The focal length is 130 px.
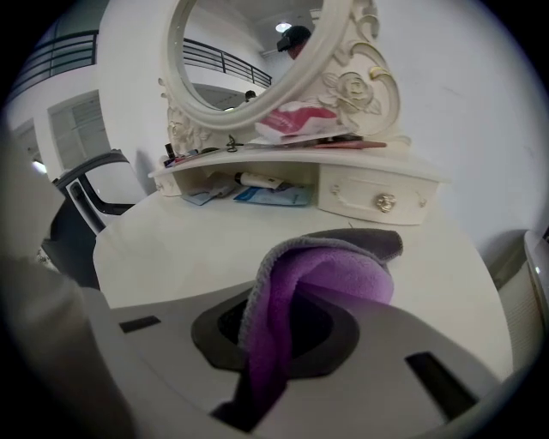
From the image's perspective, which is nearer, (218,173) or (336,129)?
(336,129)

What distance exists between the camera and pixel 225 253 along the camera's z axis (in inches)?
6.04

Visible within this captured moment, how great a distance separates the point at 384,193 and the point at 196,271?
247 mm

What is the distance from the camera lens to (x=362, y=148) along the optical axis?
0.486 feet

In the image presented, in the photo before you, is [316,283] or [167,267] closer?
[316,283]

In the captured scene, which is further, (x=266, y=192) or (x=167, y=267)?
(x=266, y=192)

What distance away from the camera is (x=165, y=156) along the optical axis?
0.347m

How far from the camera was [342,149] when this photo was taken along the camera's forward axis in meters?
0.148

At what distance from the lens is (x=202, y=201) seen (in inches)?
10.63

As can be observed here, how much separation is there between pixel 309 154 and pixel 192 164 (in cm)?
24.7

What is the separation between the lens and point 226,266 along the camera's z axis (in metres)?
0.138

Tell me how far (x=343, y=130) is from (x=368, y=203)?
10.2 centimetres

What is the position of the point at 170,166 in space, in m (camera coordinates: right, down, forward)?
(-0.280, -0.136, 0.272)

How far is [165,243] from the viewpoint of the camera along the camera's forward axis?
0.179 metres

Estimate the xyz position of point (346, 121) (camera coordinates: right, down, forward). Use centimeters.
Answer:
(12.5, -17.6, 18.6)

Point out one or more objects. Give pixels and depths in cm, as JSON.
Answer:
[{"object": "cloth", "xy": [321, 279], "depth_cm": 9.5}]

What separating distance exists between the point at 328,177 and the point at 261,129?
0.421 ft

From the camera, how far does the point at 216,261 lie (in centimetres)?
14.3
